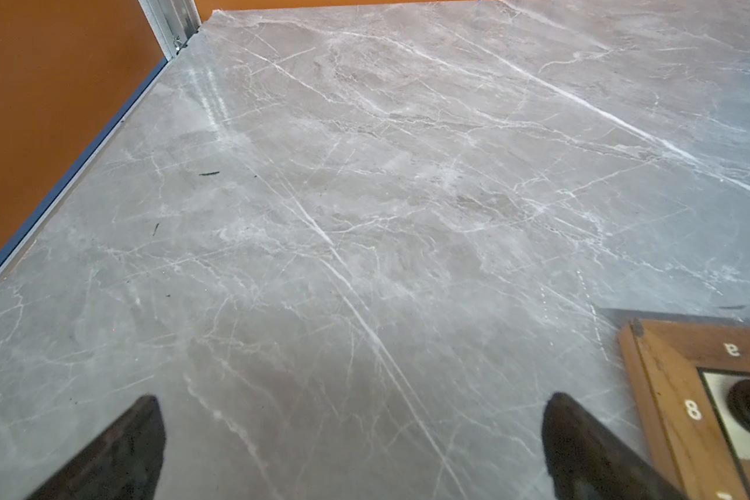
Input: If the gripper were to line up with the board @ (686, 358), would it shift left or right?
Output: right
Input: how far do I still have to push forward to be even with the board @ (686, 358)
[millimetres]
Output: 43 mm more.
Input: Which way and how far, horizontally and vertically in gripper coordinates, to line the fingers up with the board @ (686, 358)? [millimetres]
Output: It's 126 mm to the right and 31 mm down in the gripper's frame.
